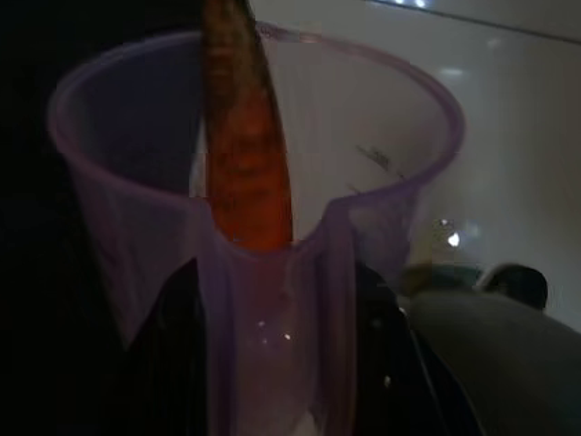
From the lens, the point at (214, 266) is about 9.0 cm away.
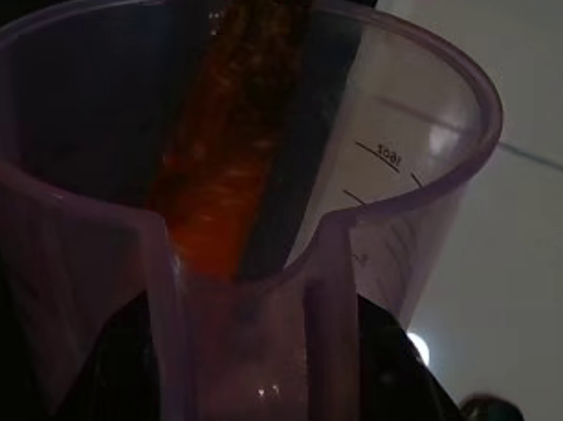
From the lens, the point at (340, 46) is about 17.2 cm away.
